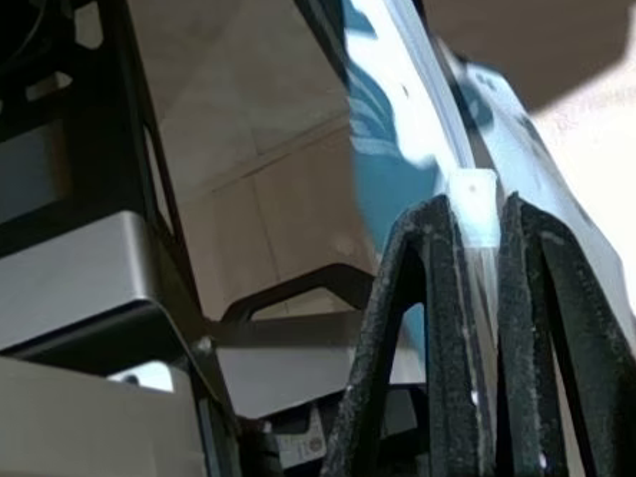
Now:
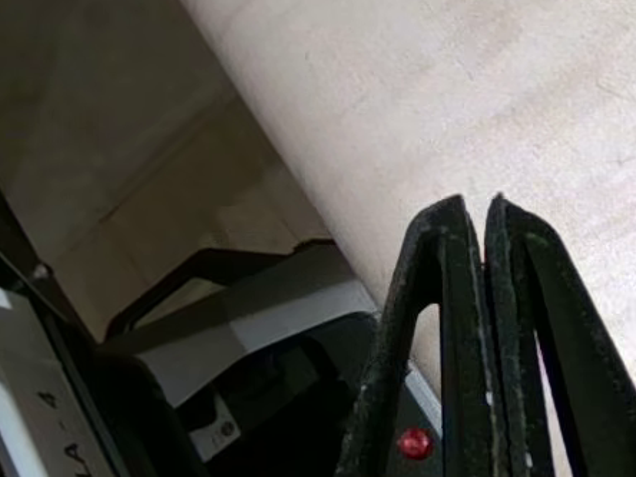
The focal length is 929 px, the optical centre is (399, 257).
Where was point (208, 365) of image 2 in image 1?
[315, 383]
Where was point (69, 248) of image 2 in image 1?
[207, 192]
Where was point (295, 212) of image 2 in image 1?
hidden
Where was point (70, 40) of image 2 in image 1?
out of view
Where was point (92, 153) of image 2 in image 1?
[252, 106]
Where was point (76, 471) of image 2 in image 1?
out of view
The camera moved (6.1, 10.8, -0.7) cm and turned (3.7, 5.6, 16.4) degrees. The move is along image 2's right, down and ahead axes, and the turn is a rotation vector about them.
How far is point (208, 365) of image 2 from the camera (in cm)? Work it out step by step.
Match in image 1: (315, 383)
Lens distortion: small
Without the rotation = (315, 383) rotated by (-3.7, -5.6, -16.4) degrees = (271, 478)
Parallax in y = 478 − 365 = 113 px
Pixels from centre = 478 − 257 = 221 px
Depth = (focal length × move down − pixels from centre × move ahead) / parallax = (929 × 10.8 − 221 × (-0.7)) / 113 = (10033.2 − (-154.7)) / 113 = 10187.9 / 113 = 90.2 cm
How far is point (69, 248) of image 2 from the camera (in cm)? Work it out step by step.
Match in image 1: (207, 192)
Lens distortion: small
Without the rotation = (207, 192) rotated by (-3.7, -5.6, -16.4) degrees = (109, 322)
Parallax in y = 322 − 248 = 74 px
Pixels from centre = 322 − 257 = 65 px
Depth = (focal length × move down − pixels from centre × move ahead) / parallax = (929 × 10.8 − 65 × (-0.7)) / 74 = (10033.2 − (-45.5)) / 74 = 10078.7 / 74 = 136.2 cm
